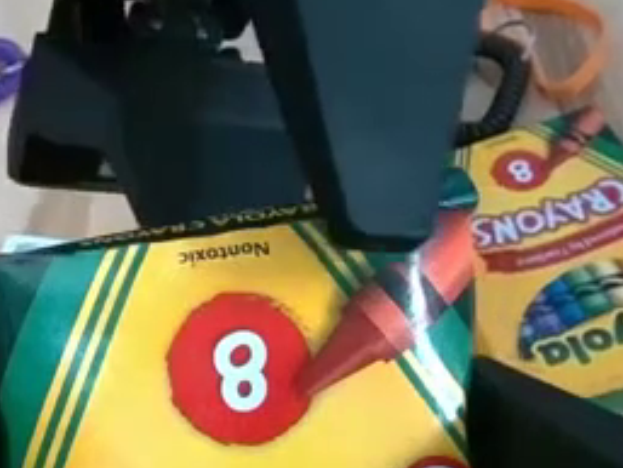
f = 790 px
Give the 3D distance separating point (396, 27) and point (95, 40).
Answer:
Approximately 8.2 cm
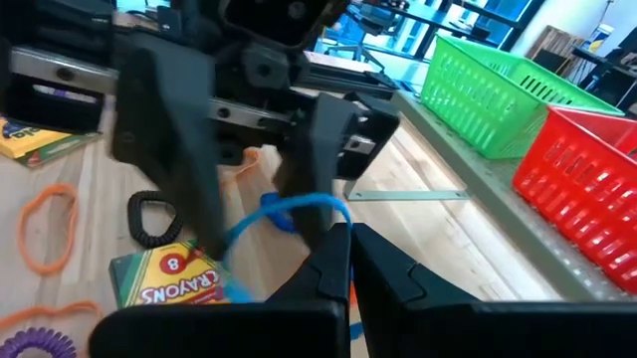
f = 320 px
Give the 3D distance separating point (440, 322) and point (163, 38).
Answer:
Approximately 14.2 cm
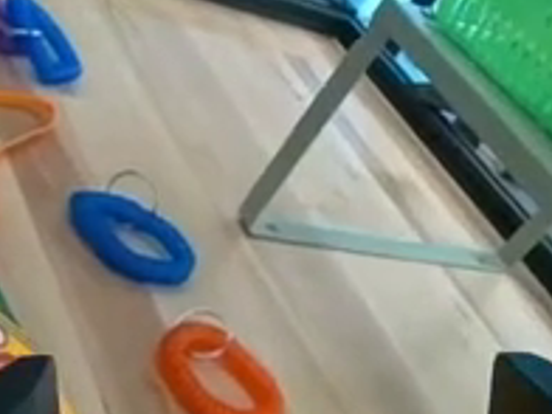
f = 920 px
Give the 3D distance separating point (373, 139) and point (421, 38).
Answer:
Approximately 26.3 cm
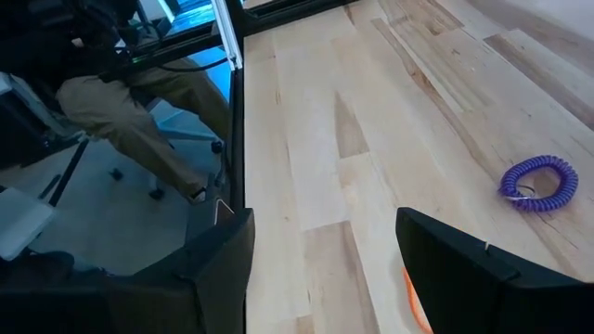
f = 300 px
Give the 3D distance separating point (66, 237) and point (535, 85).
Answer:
Approximately 189.0 cm
